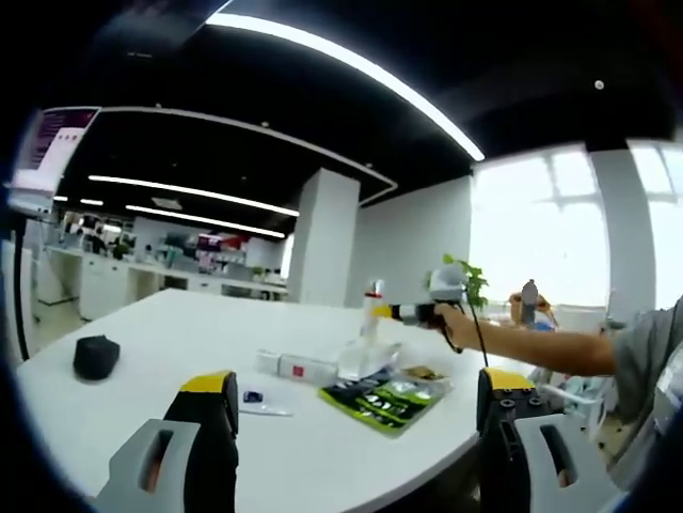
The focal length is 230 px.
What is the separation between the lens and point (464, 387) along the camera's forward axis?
290mm

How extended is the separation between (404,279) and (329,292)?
1.147 metres

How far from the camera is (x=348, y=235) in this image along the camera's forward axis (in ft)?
11.242

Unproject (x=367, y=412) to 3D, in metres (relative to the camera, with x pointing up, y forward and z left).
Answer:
(-0.154, 0.211, -0.017)

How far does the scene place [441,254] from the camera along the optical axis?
286.3 centimetres

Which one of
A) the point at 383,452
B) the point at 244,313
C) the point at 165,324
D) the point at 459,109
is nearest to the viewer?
the point at 383,452

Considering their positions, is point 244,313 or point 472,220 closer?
point 244,313

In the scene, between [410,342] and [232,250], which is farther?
[232,250]

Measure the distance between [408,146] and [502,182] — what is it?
130.4 cm

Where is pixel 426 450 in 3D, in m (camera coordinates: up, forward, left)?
(-0.160, 0.146, -0.066)

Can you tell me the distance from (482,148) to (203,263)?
18.538ft

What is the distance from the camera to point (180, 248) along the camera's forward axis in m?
4.170

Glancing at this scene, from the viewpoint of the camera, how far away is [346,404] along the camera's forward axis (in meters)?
0.225

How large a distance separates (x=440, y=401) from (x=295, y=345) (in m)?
0.307

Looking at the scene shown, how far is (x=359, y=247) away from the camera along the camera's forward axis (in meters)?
4.540

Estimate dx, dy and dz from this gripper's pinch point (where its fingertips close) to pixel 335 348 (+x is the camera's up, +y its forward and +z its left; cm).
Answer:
(-12.0, 34.6, 3.4)

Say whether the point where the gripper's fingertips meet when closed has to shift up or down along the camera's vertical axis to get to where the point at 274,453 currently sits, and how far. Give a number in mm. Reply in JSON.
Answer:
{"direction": "down", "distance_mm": 92}

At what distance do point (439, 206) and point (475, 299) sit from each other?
231.2 centimetres

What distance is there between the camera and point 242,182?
3.818m

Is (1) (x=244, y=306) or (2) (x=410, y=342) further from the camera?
(1) (x=244, y=306)

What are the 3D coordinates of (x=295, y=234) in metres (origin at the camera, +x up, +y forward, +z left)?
(0.584, 3.611, 0.942)

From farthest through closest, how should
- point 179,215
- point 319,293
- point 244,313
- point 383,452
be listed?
point 179,215, point 319,293, point 244,313, point 383,452

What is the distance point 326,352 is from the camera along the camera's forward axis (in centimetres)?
43.6

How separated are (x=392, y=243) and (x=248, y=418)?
3707 millimetres

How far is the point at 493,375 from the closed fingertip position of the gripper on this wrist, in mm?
81

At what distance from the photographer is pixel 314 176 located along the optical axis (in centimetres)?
341.6

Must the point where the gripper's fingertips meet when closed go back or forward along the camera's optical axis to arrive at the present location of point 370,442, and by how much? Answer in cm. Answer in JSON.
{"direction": "forward", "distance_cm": 3.6}
